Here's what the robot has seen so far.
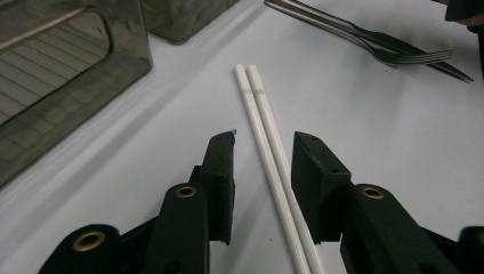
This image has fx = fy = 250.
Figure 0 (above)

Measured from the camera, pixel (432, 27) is 29.0 cm away.
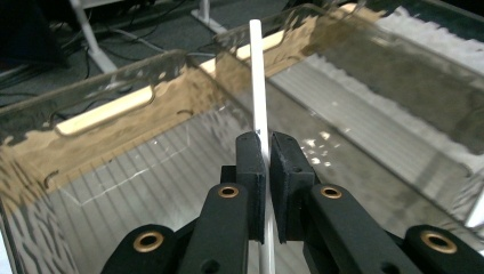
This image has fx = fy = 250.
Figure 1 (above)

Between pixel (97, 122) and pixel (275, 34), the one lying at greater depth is pixel (275, 34).
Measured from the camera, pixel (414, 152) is 27.1 cm away.
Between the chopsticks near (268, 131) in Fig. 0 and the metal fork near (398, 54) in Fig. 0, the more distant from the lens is the metal fork.
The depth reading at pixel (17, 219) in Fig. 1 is 13.9 cm.
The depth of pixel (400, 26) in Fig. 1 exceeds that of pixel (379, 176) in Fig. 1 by 23.7 cm.
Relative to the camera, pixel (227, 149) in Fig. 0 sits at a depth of 9.0 cm.
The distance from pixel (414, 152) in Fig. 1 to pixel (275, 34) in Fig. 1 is 21.1 cm.
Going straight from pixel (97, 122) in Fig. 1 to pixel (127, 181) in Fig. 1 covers 5.9 cm.
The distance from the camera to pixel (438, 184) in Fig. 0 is 16.3 cm.
